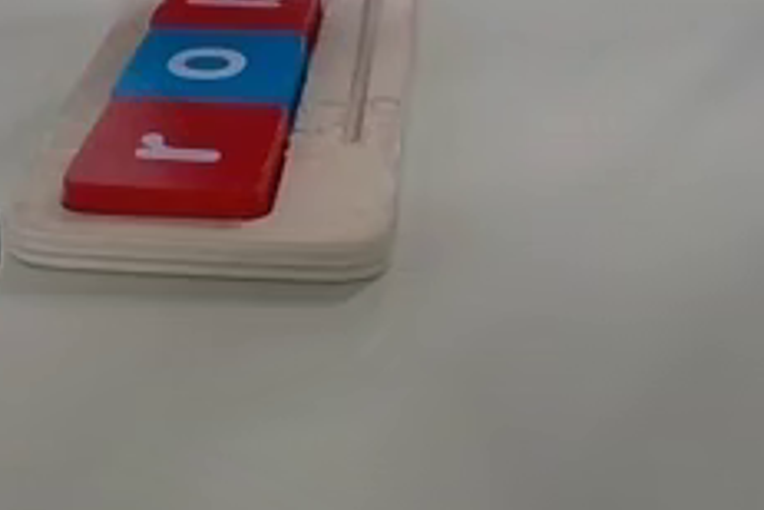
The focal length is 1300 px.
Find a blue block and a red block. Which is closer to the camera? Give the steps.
Blue block: pixel (203, 67), depth ≈ 23.7 cm
Red block: pixel (153, 160), depth ≈ 20.8 cm
Depths: 20.8 < 23.7
Answer: red block
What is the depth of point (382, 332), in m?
0.19
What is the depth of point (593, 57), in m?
0.27
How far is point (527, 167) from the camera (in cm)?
22.9
